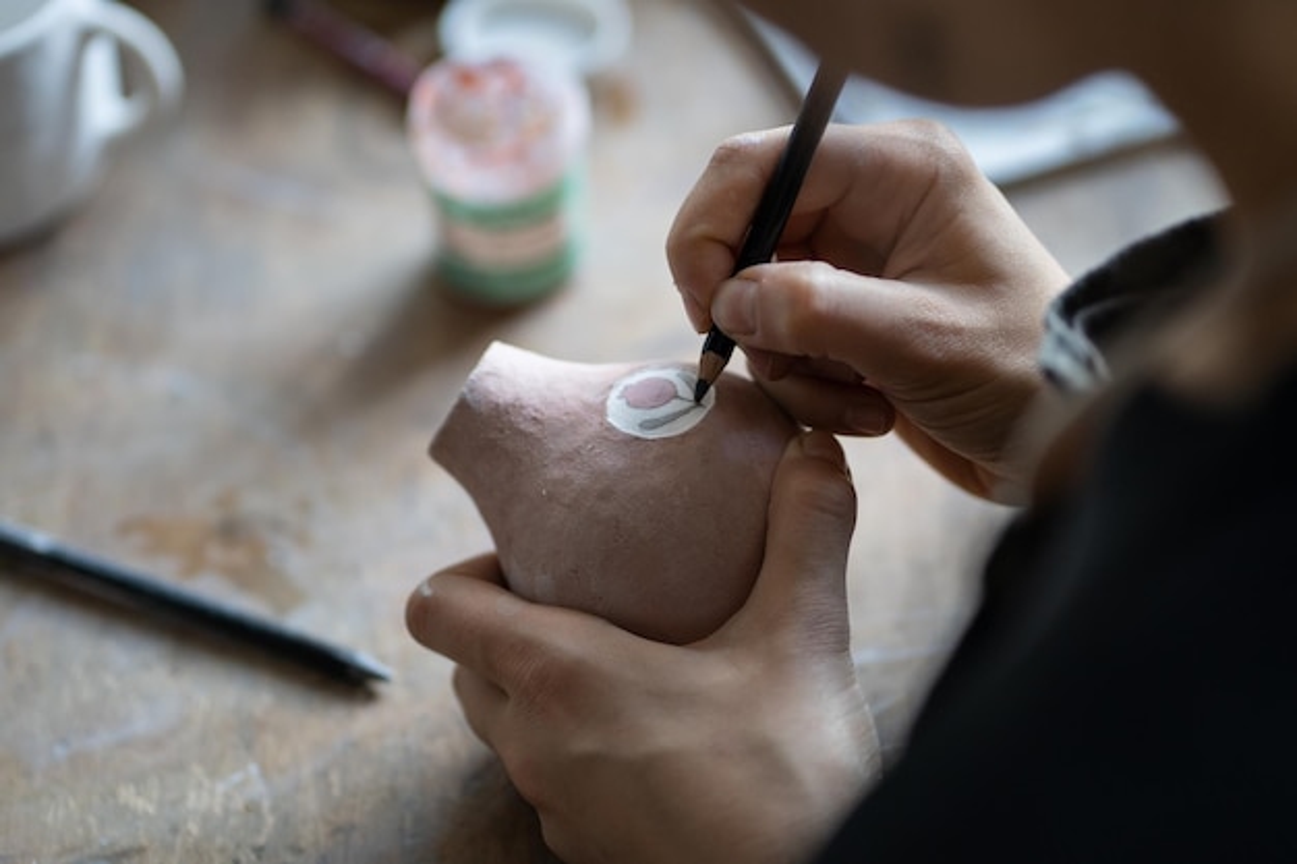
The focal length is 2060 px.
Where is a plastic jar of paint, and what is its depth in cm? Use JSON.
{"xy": [502, 173], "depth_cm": 74.0}
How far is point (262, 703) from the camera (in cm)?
64.6
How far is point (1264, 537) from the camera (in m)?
0.43
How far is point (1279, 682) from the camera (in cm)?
44.2
